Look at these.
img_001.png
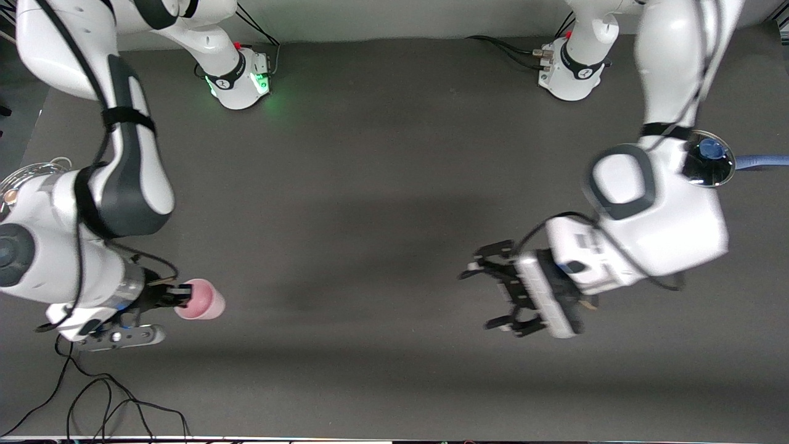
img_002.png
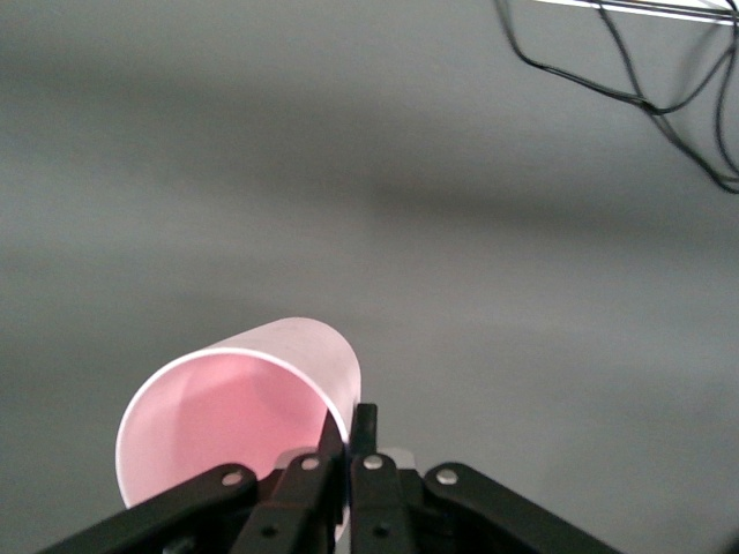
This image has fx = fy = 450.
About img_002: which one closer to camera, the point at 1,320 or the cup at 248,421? The cup at 248,421
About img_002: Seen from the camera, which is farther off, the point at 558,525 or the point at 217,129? The point at 217,129
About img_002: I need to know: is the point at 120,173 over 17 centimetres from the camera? Yep
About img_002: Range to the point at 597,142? Roughly 39.8 centimetres
